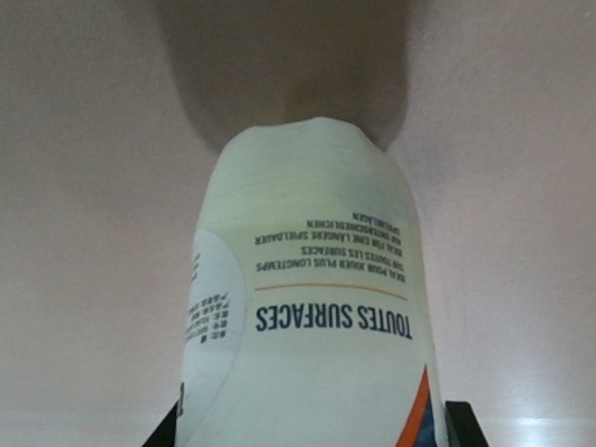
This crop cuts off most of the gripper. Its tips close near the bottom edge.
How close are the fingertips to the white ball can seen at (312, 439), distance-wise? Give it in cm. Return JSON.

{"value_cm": 5.9}

